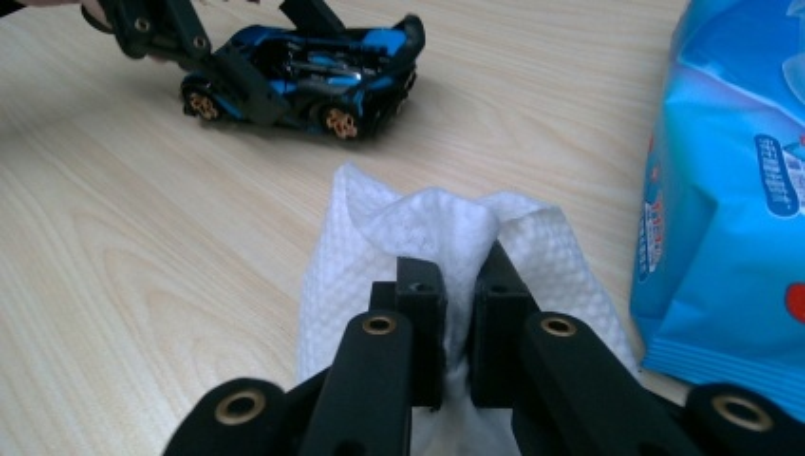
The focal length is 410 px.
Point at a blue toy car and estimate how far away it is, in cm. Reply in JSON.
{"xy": [336, 71], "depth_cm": 21.2}
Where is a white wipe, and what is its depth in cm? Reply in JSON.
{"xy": [407, 232], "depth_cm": 9.5}
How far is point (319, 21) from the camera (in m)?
0.237
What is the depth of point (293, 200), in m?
0.206
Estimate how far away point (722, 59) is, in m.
0.143
